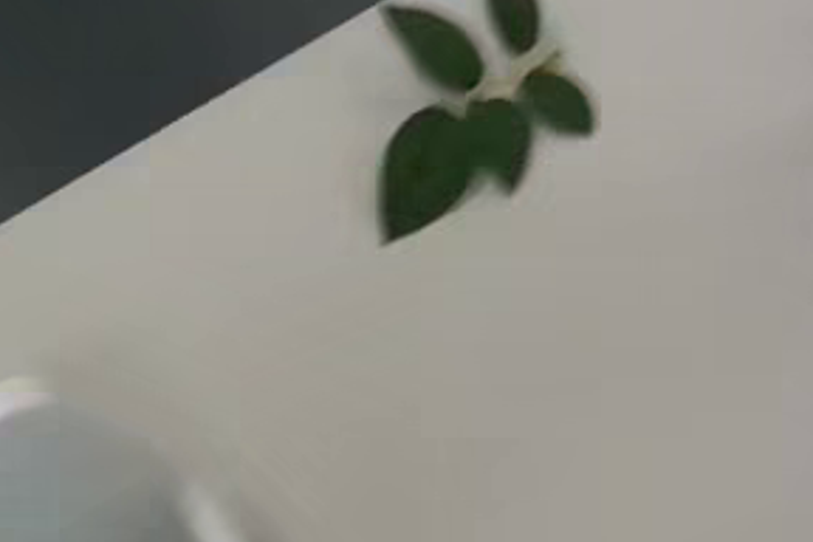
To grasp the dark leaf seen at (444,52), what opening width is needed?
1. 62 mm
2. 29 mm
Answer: 2
